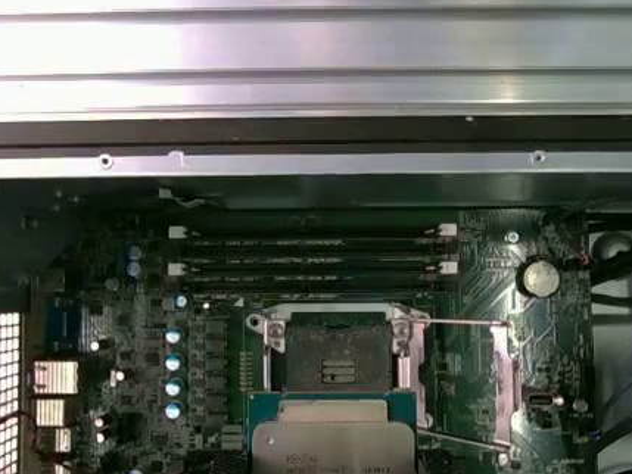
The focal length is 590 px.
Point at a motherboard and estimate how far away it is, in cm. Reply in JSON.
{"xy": [184, 314], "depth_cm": 33.2}
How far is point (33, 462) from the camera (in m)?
0.304
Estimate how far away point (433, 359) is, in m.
0.328
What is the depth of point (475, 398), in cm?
32.6
